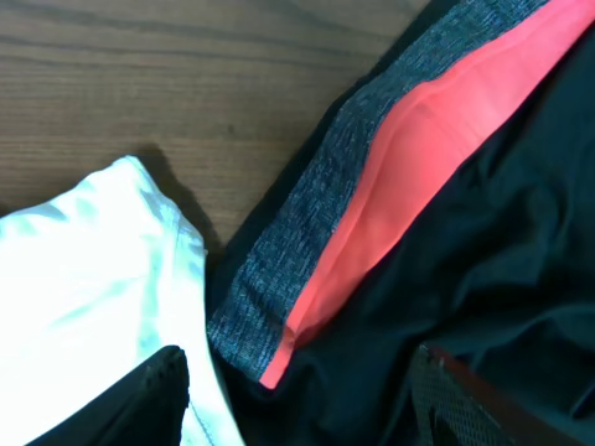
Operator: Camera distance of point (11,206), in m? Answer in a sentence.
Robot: The distance between the lens and point (11,206) is 0.256 meters.
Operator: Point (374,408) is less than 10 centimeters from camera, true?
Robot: no
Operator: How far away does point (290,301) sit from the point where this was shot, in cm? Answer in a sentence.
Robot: The depth of point (290,301) is 22.2 centimeters.
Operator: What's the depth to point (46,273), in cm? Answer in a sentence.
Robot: Relative to the camera, point (46,273) sits at a depth of 19.2 centimeters.
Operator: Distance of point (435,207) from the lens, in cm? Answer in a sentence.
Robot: Point (435,207) is at a depth of 23.8 centimeters.
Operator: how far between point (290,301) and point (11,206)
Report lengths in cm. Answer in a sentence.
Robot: In the real scene, point (290,301) and point (11,206) are separated by 19.0 centimeters, point to point.
